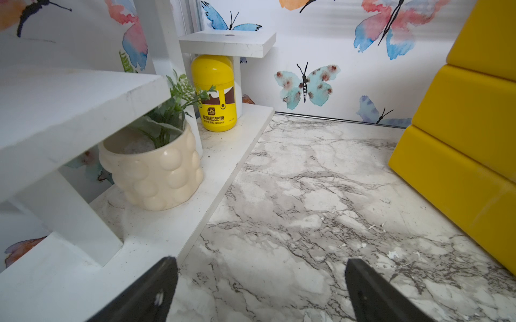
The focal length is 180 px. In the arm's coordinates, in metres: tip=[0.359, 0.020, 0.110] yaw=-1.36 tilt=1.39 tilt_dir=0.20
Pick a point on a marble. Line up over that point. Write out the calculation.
Marble: pixel (316, 205)
Going straight down, the gripper lands: below the image
Offset right in the image ≈ 0.080 m
Offset up in the image ≈ 0.123 m
Image right, in the arm's axes = (cos(yaw), sin(yaw)) = (cos(-1.36), sin(-1.36)) = (0.209, -0.978)
Image up, in the arm's axes = (-sin(yaw), cos(yaw)) = (0.978, 0.209)
Move = offset right × image right + offset up × image up = 0.080 × (0.209, -0.978) + 0.123 × (0.978, 0.209) = (0.137, -0.053) m
Goal = tip + move = (0.359, 0.020) + (0.137, -0.053) = (0.496, -0.033) m
Distance to move = √(0.137² + (-0.053)²) = 0.147 m
Lined up already (within 0.02 m)? 0.147 ≥ 0.02, so no
